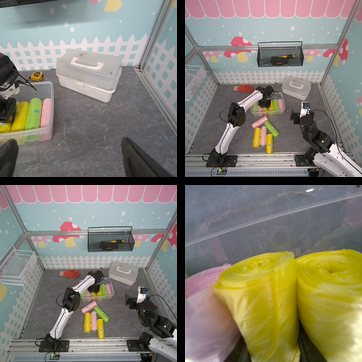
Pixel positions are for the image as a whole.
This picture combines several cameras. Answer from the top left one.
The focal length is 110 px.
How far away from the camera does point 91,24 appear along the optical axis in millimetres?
559

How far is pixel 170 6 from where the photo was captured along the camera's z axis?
52.1cm

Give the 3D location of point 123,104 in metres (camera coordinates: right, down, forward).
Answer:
(0.141, 0.060, 0.503)

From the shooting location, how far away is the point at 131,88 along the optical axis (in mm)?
568

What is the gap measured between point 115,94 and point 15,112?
16.65 inches

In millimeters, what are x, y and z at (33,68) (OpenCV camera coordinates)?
(-360, -124, 668)

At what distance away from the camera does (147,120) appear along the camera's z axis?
0.46 m

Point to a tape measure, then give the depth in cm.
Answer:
(37, 75), 56.2 cm

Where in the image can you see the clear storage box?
[1, 137]

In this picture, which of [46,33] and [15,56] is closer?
[46,33]

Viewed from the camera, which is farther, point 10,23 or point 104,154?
point 10,23

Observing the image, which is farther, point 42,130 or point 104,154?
point 104,154

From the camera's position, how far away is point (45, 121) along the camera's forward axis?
14.35 inches

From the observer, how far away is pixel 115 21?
57.0 centimetres

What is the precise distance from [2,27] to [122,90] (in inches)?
26.47

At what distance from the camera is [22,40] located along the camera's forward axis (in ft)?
1.81

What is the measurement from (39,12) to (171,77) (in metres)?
0.65

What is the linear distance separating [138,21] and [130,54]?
16.3 cm

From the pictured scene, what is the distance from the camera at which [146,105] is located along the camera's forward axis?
504mm
